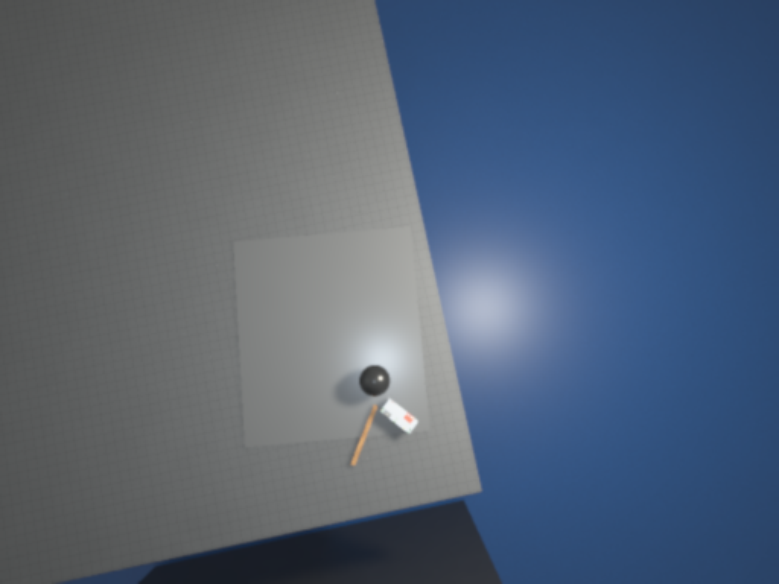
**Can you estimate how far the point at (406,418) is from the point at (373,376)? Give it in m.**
0.12 meters.

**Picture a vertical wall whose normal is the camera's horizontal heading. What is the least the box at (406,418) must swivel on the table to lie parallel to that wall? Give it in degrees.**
38 degrees.

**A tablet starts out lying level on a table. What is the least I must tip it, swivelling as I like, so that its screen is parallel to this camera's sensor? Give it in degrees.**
6 degrees.

